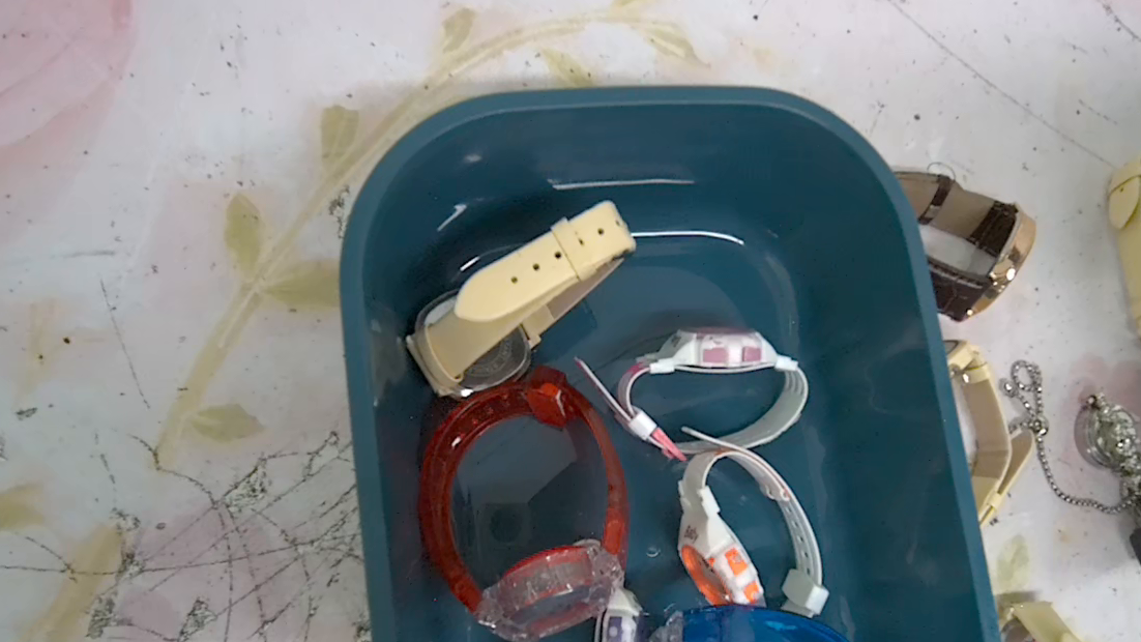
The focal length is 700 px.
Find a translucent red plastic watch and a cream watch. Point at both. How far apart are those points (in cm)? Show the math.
Translucent red plastic watch: at (558, 588), depth ≈ 18.9 cm
Cream watch: at (475, 334), depth ≈ 20.9 cm
Gap across the image ≈ 7.2 cm
Depth gap = 20.9 - 18.9 = 2.0 cm
Total distance = sqrt(gap across the image^2 + depth gap^2) = sqrt(7.2^2 + 2.0^2) = 7.5 cm
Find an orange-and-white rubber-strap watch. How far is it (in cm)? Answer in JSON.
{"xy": [709, 546], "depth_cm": 21.7}
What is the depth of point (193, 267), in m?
0.225
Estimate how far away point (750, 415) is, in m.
0.256
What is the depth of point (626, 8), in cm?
27.0
